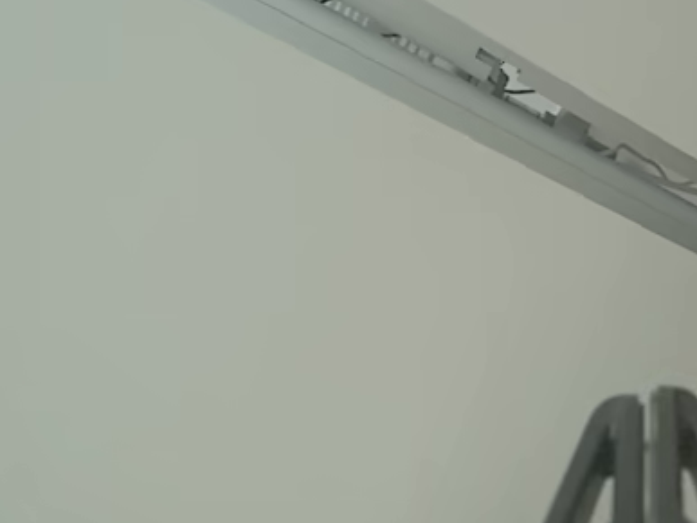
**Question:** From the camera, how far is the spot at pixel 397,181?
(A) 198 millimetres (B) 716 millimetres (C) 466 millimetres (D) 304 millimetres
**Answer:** B

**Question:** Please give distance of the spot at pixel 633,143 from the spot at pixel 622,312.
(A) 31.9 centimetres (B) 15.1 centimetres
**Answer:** B

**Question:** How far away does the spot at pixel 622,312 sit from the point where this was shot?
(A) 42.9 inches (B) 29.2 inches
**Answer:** B

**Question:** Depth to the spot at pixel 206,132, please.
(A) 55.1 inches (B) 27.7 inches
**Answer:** B

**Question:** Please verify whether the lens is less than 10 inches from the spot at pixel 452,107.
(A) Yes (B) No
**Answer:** B

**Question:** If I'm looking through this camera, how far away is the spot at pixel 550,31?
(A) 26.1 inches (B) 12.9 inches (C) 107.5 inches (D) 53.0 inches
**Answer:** A

